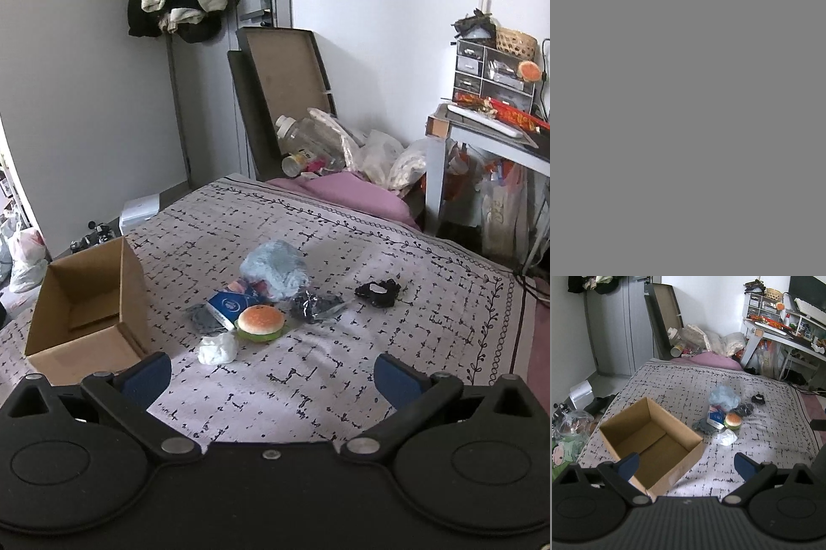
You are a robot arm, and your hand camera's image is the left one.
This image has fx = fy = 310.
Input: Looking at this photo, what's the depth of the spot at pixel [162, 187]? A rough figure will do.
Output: 1.70 metres from the camera.
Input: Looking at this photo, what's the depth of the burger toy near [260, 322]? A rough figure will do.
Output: 0.40 metres from the camera.
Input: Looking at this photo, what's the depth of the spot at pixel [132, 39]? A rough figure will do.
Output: 1.11 metres from the camera.
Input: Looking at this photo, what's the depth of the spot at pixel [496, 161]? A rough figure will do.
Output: 0.68 metres from the camera.
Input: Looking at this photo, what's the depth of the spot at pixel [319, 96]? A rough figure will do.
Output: 1.00 metres from the camera.
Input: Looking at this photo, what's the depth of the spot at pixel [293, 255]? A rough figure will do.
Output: 0.45 metres from the camera.
